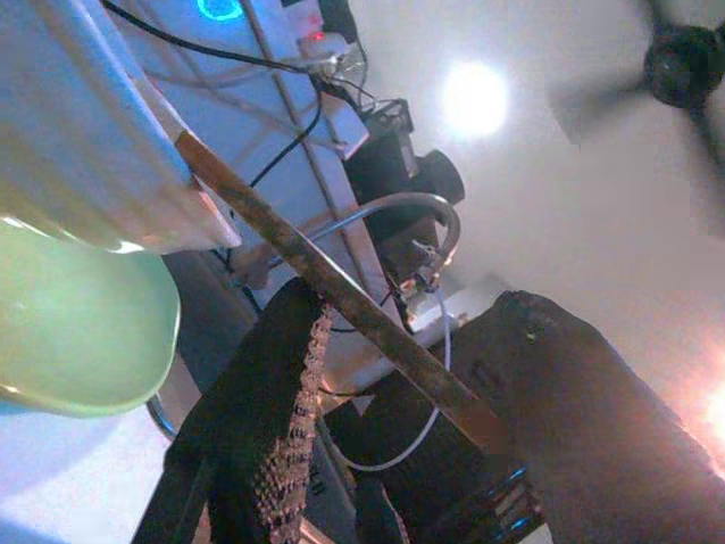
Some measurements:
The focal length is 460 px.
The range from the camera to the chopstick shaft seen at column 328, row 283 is 3 inches.
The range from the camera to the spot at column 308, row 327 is 3 inches.
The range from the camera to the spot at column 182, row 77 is 21 inches.
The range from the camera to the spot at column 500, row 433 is 3 inches.
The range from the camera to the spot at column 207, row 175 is 4 inches.
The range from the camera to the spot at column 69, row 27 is 3 inches.
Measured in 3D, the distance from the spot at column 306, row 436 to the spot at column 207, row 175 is 3 inches.
